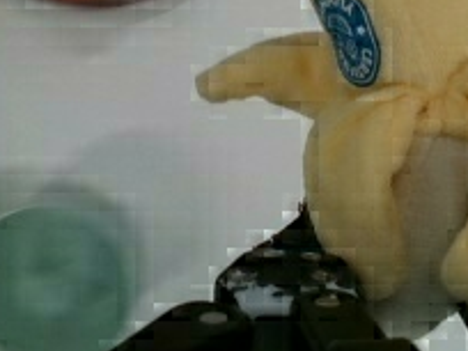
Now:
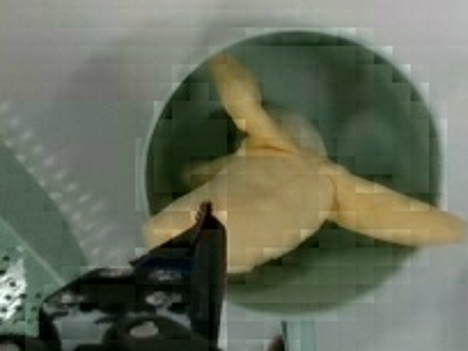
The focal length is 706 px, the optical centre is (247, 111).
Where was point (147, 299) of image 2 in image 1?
on the gripper
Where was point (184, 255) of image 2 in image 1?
on the gripper
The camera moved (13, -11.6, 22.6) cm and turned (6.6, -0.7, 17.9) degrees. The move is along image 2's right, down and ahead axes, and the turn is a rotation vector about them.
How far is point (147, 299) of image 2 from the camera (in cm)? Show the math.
In image 1: it moves with the camera, so can't triangulate
Depth ≈ 11.7 cm
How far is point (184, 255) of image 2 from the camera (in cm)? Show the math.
In image 1: it moves with the camera, so can't triangulate
Depth ≈ 13.3 cm
